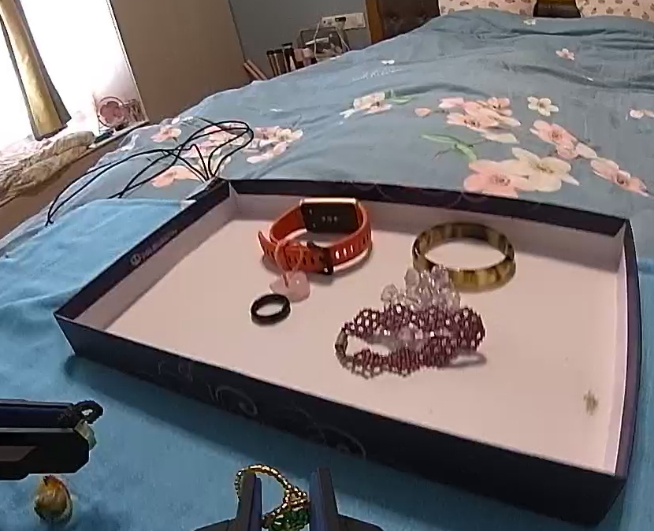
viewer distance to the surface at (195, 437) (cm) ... 20.0
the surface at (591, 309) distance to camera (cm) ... 23.3
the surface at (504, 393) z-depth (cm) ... 19.5
